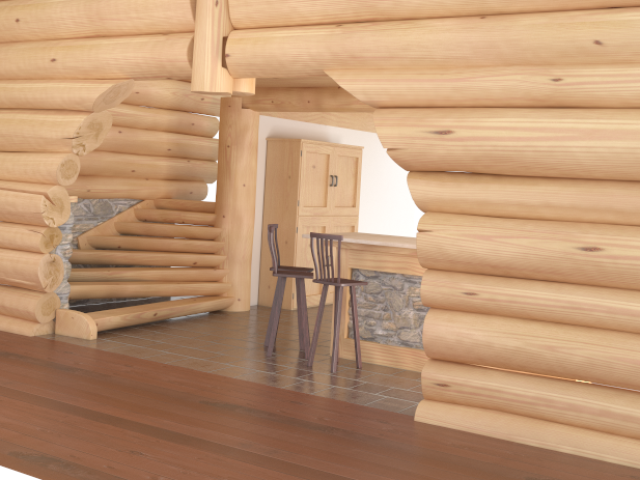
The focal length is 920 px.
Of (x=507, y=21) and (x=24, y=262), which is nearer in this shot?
(x=507, y=21)

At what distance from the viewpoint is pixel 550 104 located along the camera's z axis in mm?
6943

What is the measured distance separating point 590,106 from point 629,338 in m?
1.68

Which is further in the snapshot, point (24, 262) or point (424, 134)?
point (24, 262)

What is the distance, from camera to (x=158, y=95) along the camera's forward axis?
12.7 meters

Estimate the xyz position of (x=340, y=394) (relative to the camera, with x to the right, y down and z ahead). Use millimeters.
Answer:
(173, 1327, 8054)

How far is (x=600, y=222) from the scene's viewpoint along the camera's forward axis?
6.82 metres

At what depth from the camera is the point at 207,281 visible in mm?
12426

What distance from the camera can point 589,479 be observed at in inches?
243

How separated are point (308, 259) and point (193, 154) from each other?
234 centimetres

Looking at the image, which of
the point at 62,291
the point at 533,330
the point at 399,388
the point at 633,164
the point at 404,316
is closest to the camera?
the point at 633,164

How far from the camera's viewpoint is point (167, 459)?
232 inches

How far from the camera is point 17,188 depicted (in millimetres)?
9849

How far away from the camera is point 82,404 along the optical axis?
7071 millimetres

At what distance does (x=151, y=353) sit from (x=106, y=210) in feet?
11.8

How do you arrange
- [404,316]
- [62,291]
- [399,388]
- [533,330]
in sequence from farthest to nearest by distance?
[62,291] > [404,316] > [399,388] > [533,330]

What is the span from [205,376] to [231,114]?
4961 mm

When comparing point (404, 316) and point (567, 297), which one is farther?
point (404, 316)

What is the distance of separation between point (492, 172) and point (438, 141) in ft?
1.56

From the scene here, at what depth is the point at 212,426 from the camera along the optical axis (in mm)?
6734

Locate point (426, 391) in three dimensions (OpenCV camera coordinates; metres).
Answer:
(0.83, 1.19, 7.40)

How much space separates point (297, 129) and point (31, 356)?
6.29 metres

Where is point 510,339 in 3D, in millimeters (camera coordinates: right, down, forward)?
(1408, 732, 6994)
